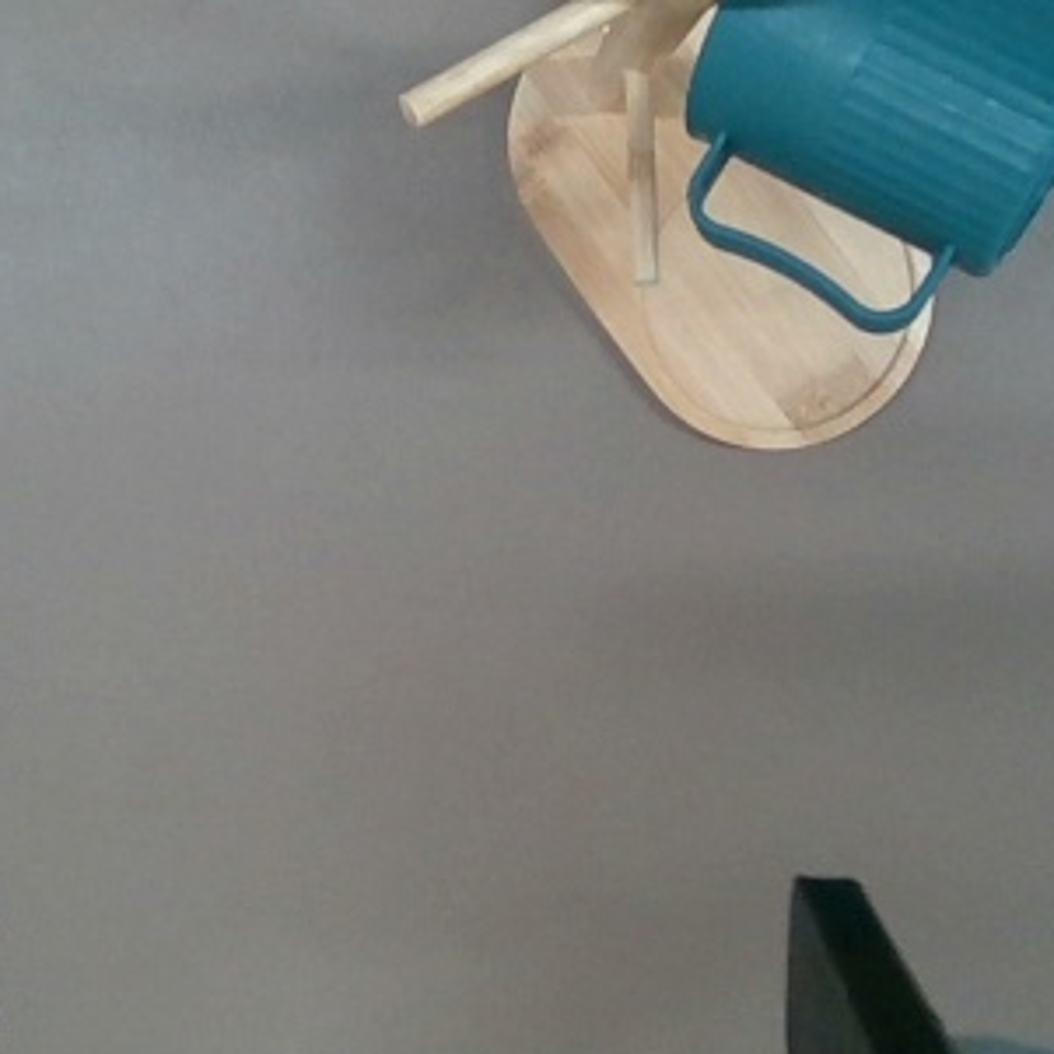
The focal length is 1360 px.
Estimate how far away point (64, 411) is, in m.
0.616
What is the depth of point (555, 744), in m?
0.629
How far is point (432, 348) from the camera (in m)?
0.611
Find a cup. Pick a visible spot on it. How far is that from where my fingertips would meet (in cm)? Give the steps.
Where the fingertips would meet: pixel (388, 959), depth ≈ 16.4 cm
Cup: pixel (887, 64), depth ≈ 34.5 cm
Forward = object depth - fingertip depth = 34.5 - 16.4 = 18.1 cm
Right of the fingertips ≈ 11.6 cm
Down from the fingertips ≈ -15.9 cm
Distance = sqrt(forward^2 + right^2 + down^2) = sqrt(18.1^2 + 11.6^2 + (-15.9)^2) = 26.7 cm
